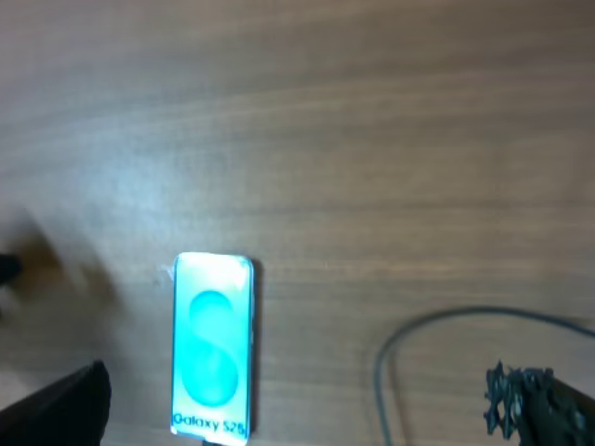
camera depth of the phone: 13.3 inches
the phone longest visible dimension: 5.9 inches
